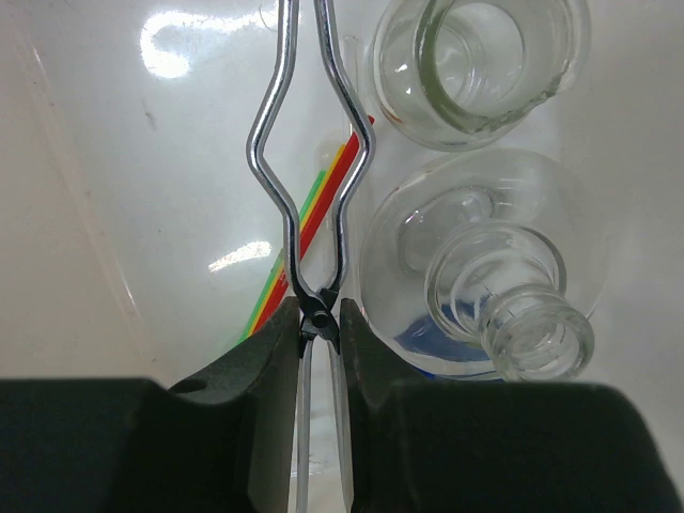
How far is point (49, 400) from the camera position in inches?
1.27

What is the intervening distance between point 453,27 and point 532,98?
0.267 ft

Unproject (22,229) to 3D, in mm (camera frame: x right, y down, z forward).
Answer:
(-135, -10, 176)

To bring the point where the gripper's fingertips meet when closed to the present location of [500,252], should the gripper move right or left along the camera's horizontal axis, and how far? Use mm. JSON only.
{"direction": "right", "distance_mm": 51}

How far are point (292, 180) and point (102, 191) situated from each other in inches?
3.10

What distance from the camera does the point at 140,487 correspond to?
3.3 centimetres

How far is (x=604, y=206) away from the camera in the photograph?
174 mm

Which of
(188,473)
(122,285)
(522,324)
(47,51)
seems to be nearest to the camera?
(188,473)

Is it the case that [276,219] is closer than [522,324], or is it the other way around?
[522,324]

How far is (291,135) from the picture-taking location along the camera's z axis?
0.533 feet

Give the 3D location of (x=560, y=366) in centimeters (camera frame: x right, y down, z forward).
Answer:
(5.3, 2.7, 9.9)

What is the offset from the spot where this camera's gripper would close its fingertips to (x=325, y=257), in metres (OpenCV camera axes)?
(0.001, -0.018, 0.030)

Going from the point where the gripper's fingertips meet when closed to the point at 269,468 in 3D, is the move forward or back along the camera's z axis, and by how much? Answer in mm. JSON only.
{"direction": "back", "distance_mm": 77}

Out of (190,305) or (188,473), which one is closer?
(188,473)

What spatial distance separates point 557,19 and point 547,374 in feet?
0.253

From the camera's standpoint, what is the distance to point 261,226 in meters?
0.175

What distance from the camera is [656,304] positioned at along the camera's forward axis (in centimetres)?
19.0

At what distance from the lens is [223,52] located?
0.500ft

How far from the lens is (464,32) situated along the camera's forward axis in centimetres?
14.9

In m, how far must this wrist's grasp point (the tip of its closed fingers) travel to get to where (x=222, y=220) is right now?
0.060

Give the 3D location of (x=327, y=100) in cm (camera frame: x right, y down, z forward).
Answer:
(-0.4, -5.8, 15.8)

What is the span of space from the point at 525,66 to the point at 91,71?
152 millimetres

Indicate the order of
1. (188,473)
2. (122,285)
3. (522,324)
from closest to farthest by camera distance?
(188,473) → (522,324) → (122,285)

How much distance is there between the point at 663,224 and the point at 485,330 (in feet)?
0.420

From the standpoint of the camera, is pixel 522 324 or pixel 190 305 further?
pixel 190 305

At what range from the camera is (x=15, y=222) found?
17.4 centimetres

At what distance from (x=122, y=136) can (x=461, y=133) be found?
135 mm
